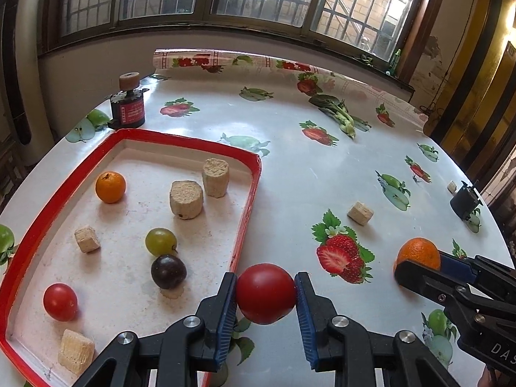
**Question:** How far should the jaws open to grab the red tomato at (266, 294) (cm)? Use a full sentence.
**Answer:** The physical width of the red tomato at (266, 294) comes out to 3.1cm.

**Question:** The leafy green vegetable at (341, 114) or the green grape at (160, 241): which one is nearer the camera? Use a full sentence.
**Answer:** The nearer to the camera, of the leafy green vegetable at (341, 114) and the green grape at (160, 241), is the green grape.

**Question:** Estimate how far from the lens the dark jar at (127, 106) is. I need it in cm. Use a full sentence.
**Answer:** The distance between the lens and the dark jar at (127, 106) is 26.6cm.

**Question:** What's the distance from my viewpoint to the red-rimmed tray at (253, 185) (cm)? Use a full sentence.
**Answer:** The red-rimmed tray at (253, 185) sits 24.1cm from the camera.

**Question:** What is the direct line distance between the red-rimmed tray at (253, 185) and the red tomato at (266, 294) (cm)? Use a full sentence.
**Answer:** Between the red-rimmed tray at (253, 185) and the red tomato at (266, 294), the distance is 15.5cm.

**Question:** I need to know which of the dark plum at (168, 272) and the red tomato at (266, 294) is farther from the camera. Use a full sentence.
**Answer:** Of the dark plum at (168, 272) and the red tomato at (266, 294), the more remote from the camera is the dark plum.

